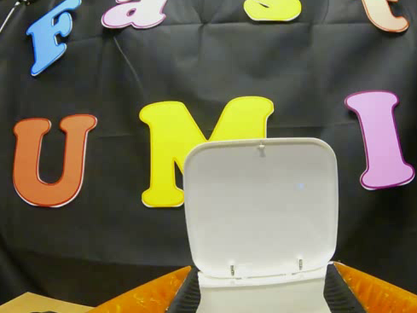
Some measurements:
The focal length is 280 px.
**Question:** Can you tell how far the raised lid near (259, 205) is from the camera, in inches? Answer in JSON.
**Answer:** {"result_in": 11.8}

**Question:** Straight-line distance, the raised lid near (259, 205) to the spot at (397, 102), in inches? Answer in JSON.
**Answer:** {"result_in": 22.4}

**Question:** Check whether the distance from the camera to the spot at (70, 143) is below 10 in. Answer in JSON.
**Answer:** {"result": false}

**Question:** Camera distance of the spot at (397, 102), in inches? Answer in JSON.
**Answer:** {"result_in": 23.0}

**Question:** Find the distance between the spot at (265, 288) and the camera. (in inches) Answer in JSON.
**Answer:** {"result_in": 11.5}

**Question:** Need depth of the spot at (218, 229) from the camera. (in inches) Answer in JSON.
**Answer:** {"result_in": 12.1}

